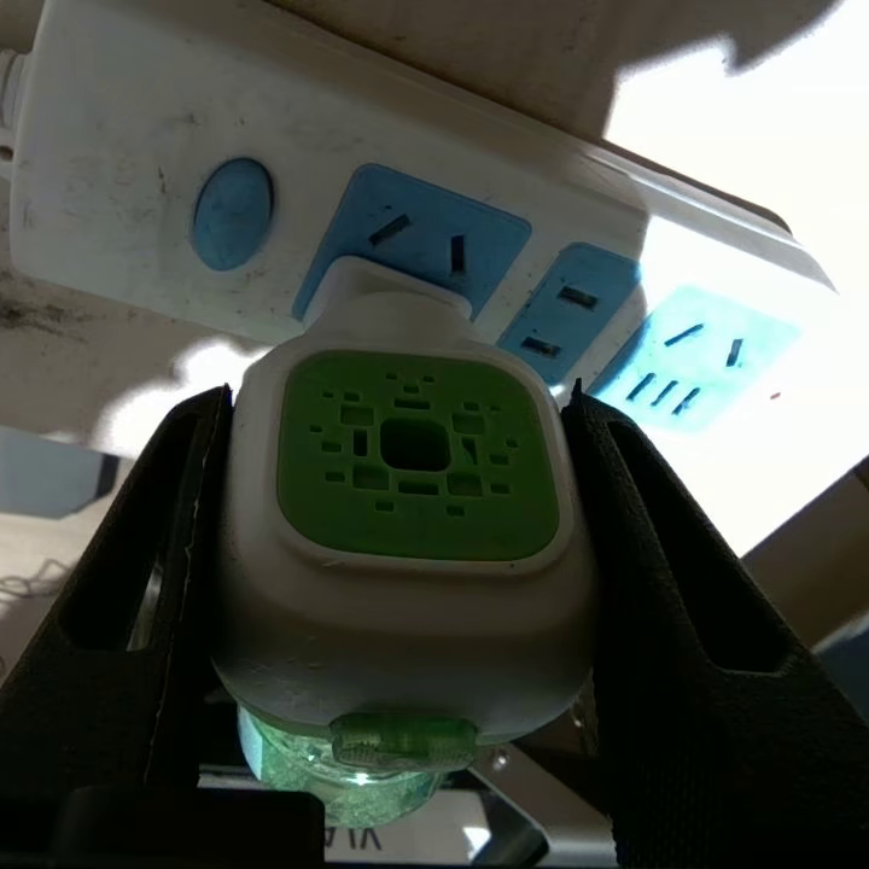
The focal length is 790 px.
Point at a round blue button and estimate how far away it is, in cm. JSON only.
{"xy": [231, 211], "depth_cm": 13.8}
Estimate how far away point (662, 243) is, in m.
0.149
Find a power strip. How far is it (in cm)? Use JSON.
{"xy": [136, 133], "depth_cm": 13.0}
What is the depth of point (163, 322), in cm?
18.8
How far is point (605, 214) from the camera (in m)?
0.145
